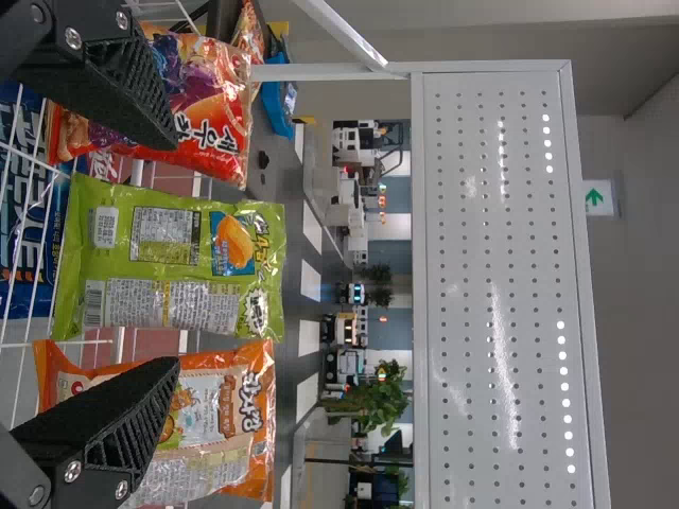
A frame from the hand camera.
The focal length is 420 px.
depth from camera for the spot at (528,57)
around 207.2 centimeters
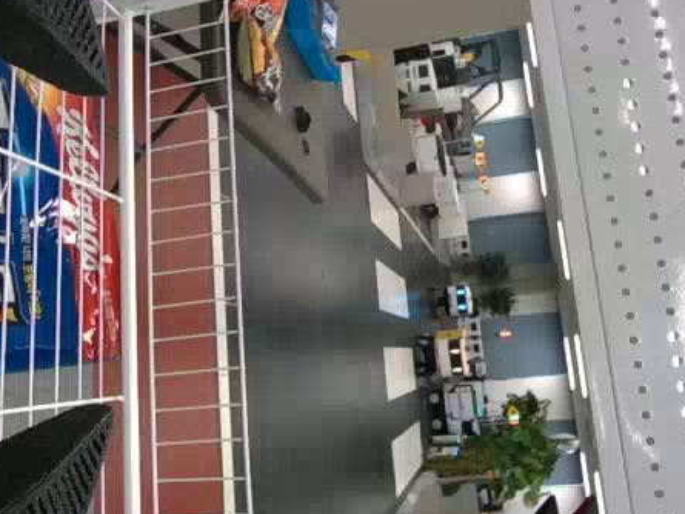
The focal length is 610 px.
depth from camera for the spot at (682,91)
around 40.4 centimeters
